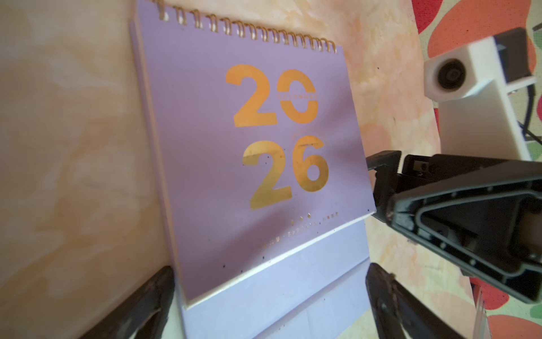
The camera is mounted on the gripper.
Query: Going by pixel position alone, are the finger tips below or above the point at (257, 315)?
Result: above
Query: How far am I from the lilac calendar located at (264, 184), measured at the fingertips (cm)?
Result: 4.4 centimetres
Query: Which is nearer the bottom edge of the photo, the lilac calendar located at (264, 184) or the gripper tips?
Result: the gripper tips
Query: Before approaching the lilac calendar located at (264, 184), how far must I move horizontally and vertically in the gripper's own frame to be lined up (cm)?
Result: left 0.2 centimetres, up 2.8 centimetres
